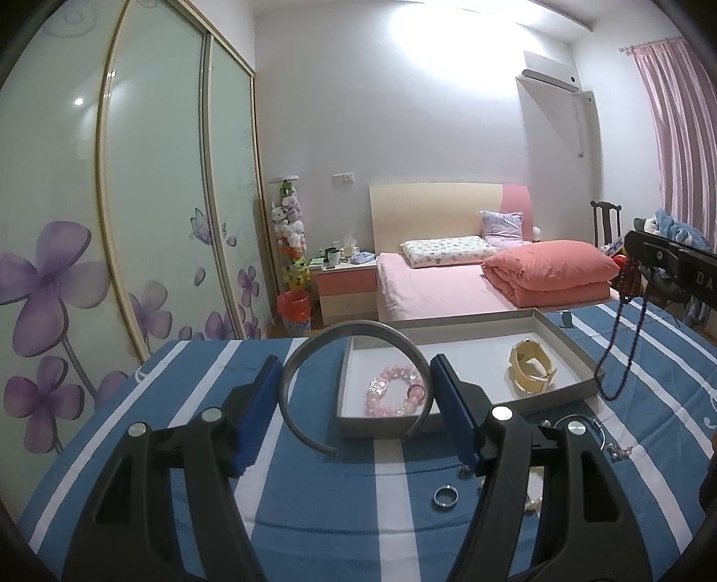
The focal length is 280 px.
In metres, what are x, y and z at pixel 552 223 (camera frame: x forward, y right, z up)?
(2.171, 1.931, 0.677)

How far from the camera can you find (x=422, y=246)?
197.1 cm

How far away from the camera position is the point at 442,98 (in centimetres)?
185.3

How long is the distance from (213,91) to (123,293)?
1344 millimetres

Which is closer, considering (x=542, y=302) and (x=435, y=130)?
(x=542, y=302)

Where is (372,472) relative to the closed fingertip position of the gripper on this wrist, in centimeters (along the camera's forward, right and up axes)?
(8.2, 1.4, -13.1)

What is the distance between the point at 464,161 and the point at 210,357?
7.666 ft

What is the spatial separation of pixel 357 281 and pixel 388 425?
1773 millimetres

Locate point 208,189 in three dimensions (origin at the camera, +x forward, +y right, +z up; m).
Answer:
(1.273, -0.819, 0.563)

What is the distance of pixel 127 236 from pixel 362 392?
0.955 meters

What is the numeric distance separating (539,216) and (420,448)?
270.0 cm

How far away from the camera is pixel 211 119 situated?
1178 mm

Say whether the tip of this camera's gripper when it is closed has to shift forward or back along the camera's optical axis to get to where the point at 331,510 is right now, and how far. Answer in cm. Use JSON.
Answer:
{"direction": "forward", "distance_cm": 4.5}

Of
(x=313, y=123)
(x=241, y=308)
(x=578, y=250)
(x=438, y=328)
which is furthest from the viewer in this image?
(x=313, y=123)

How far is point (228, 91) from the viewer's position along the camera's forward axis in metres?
1.365

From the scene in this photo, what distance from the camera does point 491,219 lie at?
2.029 metres

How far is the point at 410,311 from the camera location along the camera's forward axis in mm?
1233

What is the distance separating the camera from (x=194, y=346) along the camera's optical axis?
0.465 m

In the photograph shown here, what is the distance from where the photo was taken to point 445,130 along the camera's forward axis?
6.404 feet

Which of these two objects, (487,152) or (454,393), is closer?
(454,393)

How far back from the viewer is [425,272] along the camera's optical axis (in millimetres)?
1715

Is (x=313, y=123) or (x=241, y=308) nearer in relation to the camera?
(x=241, y=308)

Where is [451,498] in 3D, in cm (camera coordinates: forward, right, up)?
(17.3, 7.8, -17.3)

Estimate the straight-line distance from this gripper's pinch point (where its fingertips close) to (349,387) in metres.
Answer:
0.224

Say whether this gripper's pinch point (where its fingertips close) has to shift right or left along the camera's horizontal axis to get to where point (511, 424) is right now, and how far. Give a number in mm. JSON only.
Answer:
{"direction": "right", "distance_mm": 45}

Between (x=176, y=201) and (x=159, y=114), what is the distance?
17.10 inches

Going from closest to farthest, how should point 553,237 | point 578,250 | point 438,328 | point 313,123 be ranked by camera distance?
point 438,328
point 578,250
point 313,123
point 553,237
